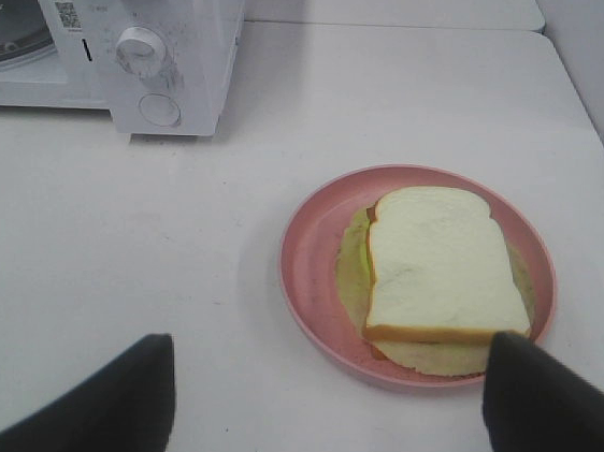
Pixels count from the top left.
Question: How far does the TCP still need to travel forward to reach the level of the round pink plate seen at (312, 265)?
[A] 11cm
[B] 7cm
[C] 18cm
[D] 29cm
Answer: D

Question: Give me the fingertip distance to the sandwich seen at (445, 265).
[A] 112cm
[B] 55cm
[C] 27cm
[D] 228cm
Answer: C

Question: L/R offset to the round pink plate seen at (312, 265) from the tips?
Answer: left 1cm

